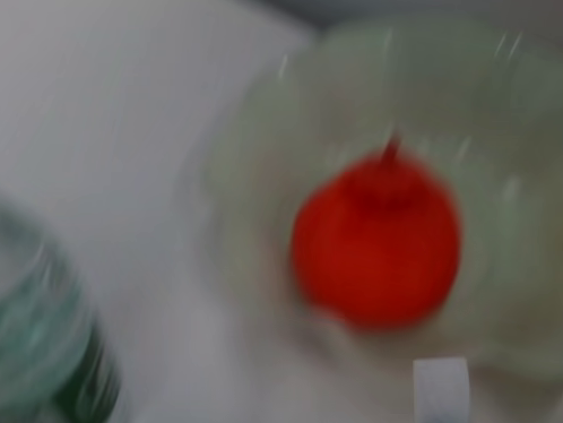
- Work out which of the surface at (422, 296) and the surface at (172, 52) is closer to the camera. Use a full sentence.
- Between the surface at (172, 52) and the surface at (422, 296), the nearer to the camera turns out to be the surface at (422, 296).
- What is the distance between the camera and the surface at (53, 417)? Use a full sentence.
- The surface at (53, 417) has a depth from the camera of 25.8 cm.
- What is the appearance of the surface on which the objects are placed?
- A plain, pale grey or white surface
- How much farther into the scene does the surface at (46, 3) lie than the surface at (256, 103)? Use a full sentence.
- Relative to the camera, the surface at (46, 3) is deeper than the surface at (256, 103) by 13.9 cm.
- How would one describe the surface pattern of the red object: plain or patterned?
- Plain, without a visible pattern
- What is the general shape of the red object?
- Round, with a small stem on top
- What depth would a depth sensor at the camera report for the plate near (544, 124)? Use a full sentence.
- From the lens, the plate near (544, 124) is about 37.5 cm away.
